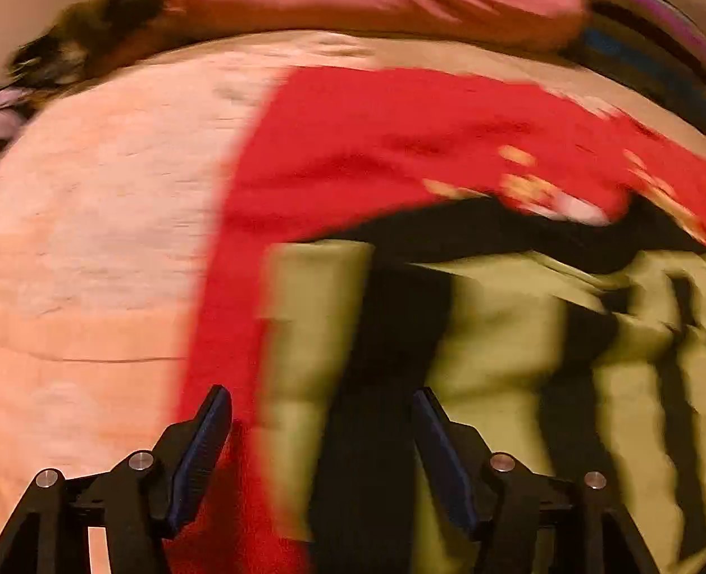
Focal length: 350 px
Question: how far away is the striped garment at <502, 387> from the camera in this shot
Report lengths in mm. Tell me briefly.
Answer: Maybe 122 mm.

Question: How far off is the surface at <570, 85> from whoever took this picture (mm)? Tell me briefly.
Answer: Maybe 407 mm.

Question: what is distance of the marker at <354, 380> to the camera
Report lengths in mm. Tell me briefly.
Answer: I can't see the marker here.

Question: What depth would a depth sensor at the camera report for the surface at <418, 399> (mm)? Tell me briefly.
Answer: Somewhere near 106 mm.

Question: Point to the peach bedspread, then give the depth in mm.
Answer: <60, 274>, 174 mm

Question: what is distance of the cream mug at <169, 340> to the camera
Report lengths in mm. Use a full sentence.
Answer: I don't see the cream mug anywhere in the frame.

